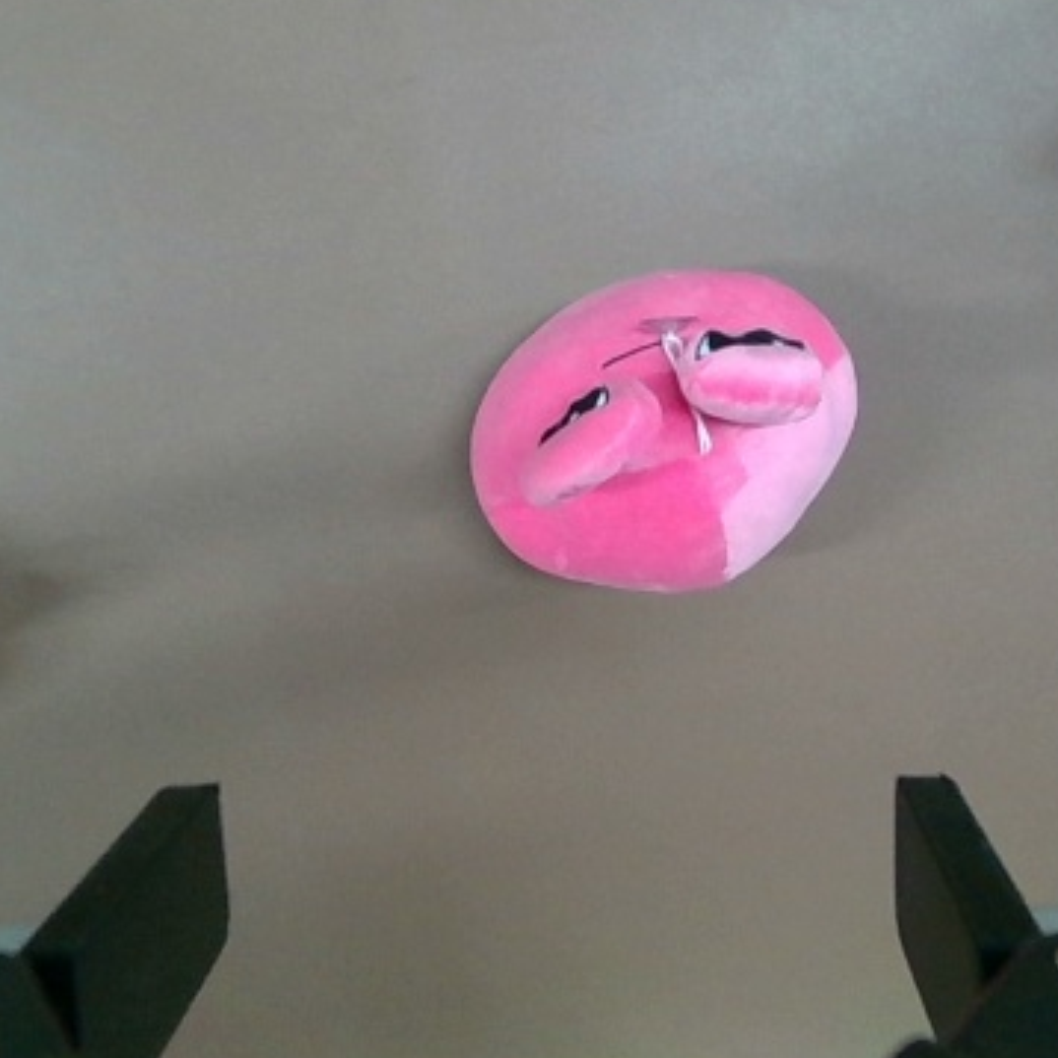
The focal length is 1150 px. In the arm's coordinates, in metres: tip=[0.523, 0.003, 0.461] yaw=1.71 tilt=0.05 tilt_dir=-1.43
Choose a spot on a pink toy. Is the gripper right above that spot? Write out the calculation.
Pink toy: pixel (666, 427)
Spot straight below the gripper: (633, 462)
Offset right in the picture ≈ 0.012 m
Offset up in the picture ≈ 0.007 m
Picture right, in the arm's axes = (cos(yaw), sin(yaw)) = (cos(1.71), sin(1.71)) = (-0.139, 0.990)
Picture up, in the arm's axes = (-sin(yaw), cos(yaw)) = (-0.990, -0.139)
Move = offset right * picture right + offset up * picture up = 0.012 * (-0.139, 0.990) + 0.007 * (-0.990, -0.139) = (-0.009, 0.011) m
New position = tip + move = (0.523, 0.003) + (-0.009, 0.011) = (0.514, 0.014) m
Distance to move = sqrt((-0.009)^2 + 0.011^2) = 0.014 m
Lined up (within 0.02 m)? 0.014 < 0.02, so yes
